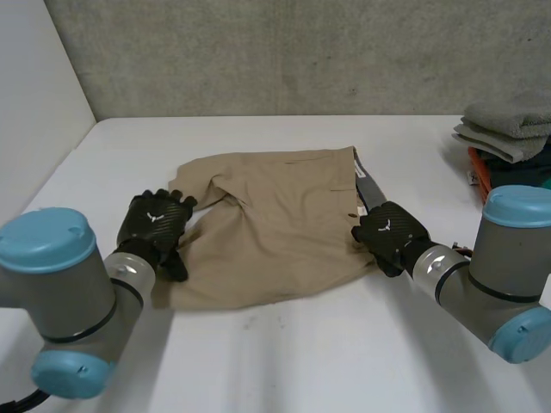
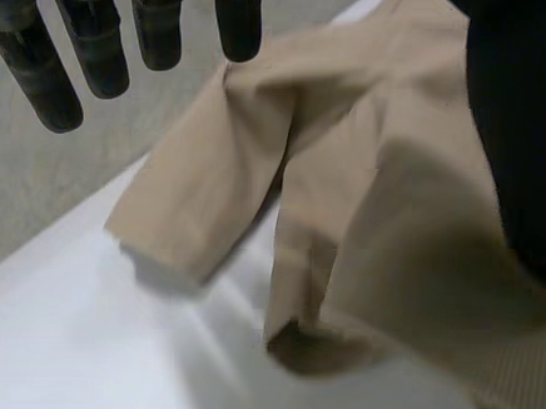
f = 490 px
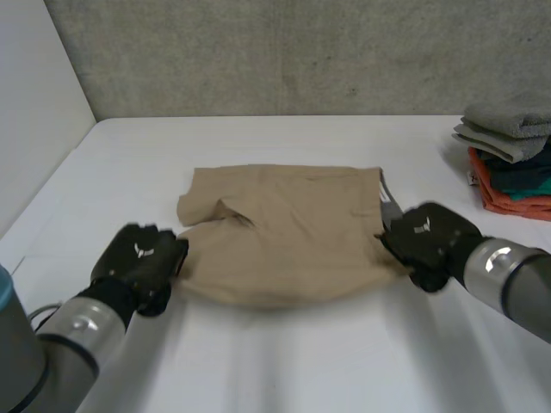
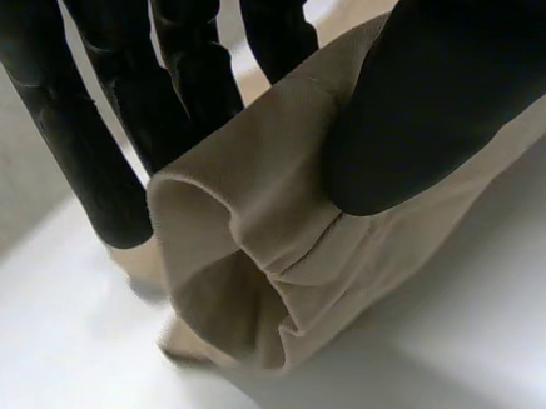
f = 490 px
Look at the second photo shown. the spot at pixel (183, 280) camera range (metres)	0.30
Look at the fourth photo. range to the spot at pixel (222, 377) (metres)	0.26
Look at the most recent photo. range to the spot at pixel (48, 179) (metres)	0.70
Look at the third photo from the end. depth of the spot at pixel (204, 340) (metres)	0.24
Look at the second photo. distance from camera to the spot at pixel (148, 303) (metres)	0.30
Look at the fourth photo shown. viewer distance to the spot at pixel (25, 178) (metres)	0.69
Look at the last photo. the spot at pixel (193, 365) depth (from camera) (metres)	0.27
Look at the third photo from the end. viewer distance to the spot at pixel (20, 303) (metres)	0.41
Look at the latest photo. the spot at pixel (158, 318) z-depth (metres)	0.33
